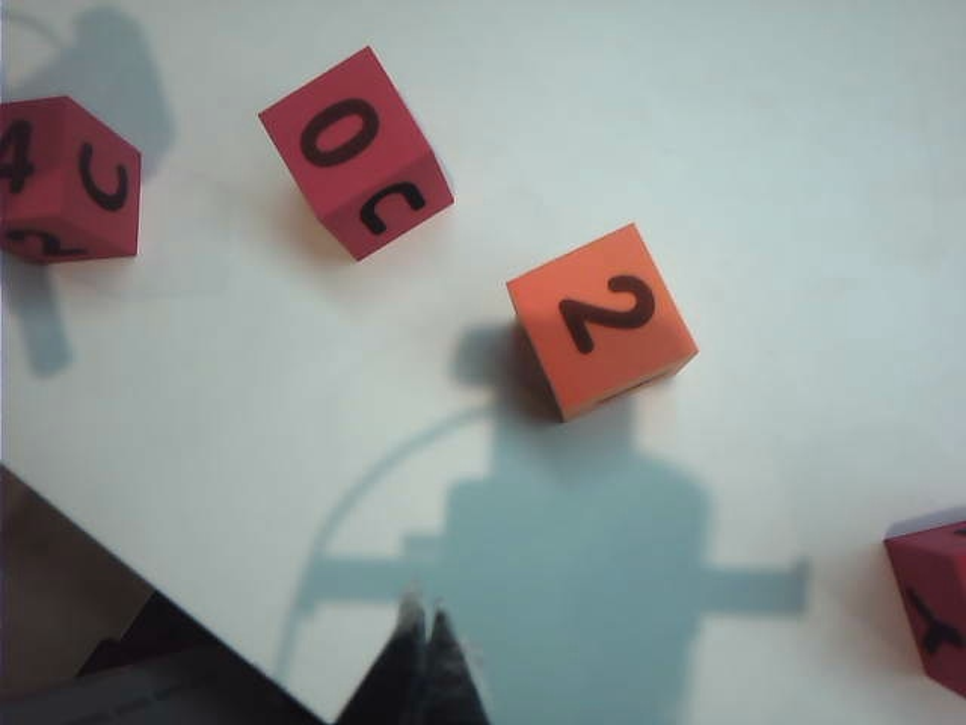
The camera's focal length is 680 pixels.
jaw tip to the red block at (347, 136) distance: 21.1 centimetres
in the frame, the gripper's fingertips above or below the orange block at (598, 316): Below
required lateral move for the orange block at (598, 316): Right
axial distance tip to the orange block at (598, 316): 15.1 centimetres
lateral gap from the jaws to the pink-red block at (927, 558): Right 15.4 centimetres
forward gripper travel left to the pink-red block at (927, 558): 10.5 centimetres
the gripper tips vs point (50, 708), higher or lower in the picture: Higher
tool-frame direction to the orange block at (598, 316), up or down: Down
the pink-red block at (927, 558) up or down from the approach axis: Down
